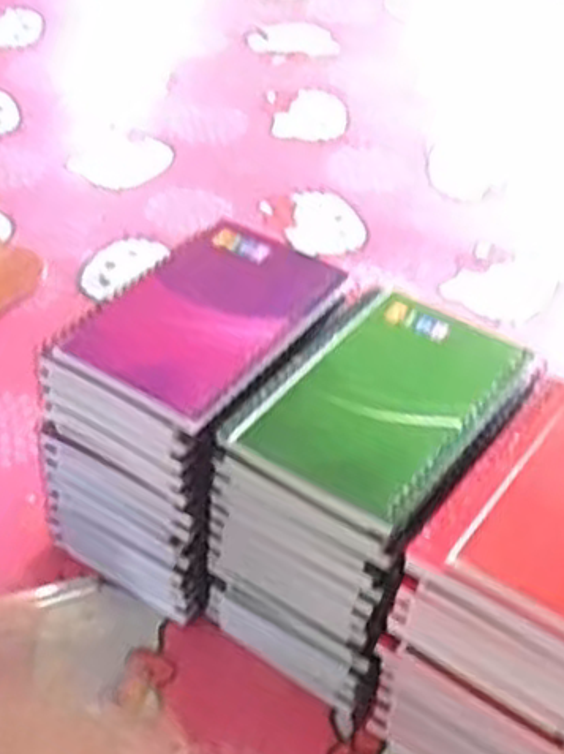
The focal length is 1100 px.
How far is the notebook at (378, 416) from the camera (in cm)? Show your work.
Endpoints: (457, 318), (299, 496)
Physical size ≈ 10.6 cm
Size in pixels = sqrt((457 - 299)^2 + (496 - 318)^2) = 238 px
Distance from the camera = focal length * physical size / size in pixels = 1100 * 10.6 / 238 = 49.0 cm
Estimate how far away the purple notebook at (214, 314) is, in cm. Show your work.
Endpoints: (47, 349), (346, 275)
Physical size ≈ 14.8 cm
Size in pixels = sqrt((346 - 47)^2 + (349 - 275)^2) = 308 px
Distance from the camera = focal length * physical size / size in pixels = 1100 * 14.8 / 308 = 52.9 cm
